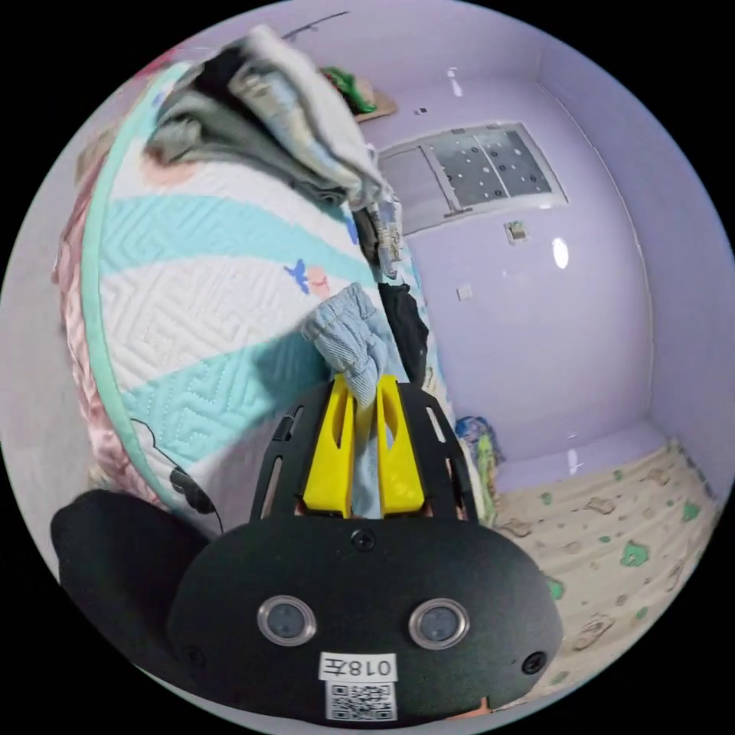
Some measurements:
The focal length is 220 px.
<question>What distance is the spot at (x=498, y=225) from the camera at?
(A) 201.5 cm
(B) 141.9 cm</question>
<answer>(B)</answer>
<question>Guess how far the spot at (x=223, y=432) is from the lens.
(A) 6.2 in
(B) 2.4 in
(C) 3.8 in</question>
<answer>(A)</answer>
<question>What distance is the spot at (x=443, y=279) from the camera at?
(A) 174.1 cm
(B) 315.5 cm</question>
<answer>(A)</answer>
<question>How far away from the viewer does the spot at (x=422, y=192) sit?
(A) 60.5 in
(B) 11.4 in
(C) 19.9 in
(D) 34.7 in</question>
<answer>(A)</answer>
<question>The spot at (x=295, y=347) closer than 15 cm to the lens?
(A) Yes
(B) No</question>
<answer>(B)</answer>
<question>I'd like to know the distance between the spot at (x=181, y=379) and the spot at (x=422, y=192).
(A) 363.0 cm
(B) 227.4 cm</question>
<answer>(B)</answer>
